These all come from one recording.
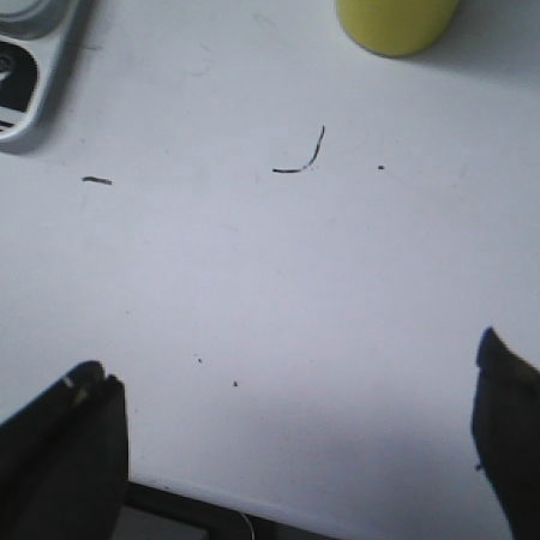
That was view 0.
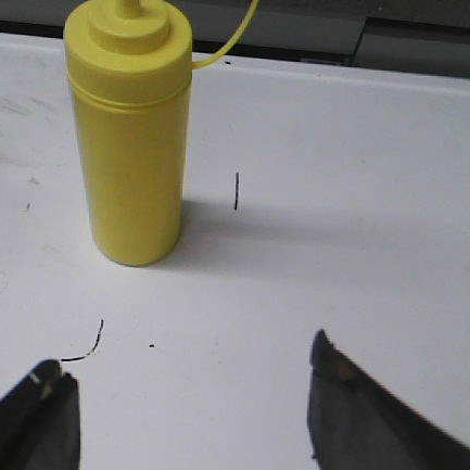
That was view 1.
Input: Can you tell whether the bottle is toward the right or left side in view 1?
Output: left
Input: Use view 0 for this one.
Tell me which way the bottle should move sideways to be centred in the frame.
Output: left
